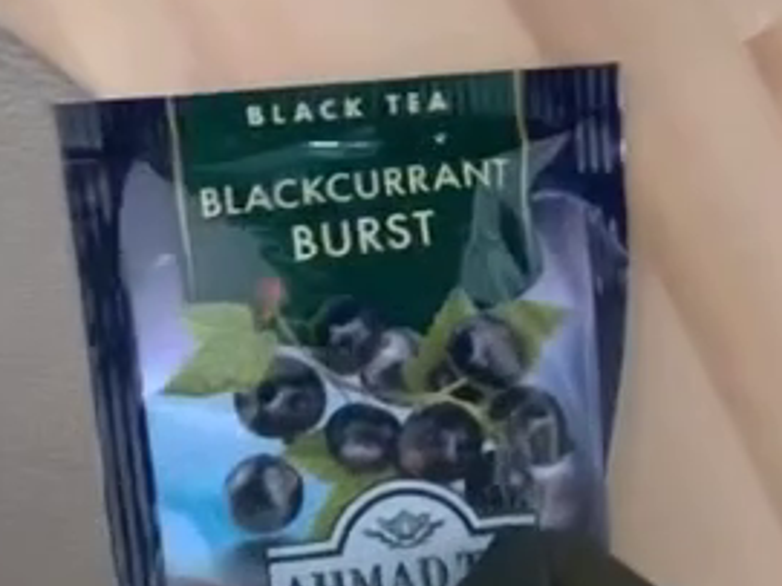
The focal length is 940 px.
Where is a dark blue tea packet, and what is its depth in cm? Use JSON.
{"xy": [353, 235], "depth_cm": 9.5}
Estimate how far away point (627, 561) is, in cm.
10.1
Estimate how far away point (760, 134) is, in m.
0.097
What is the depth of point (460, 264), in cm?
9.5
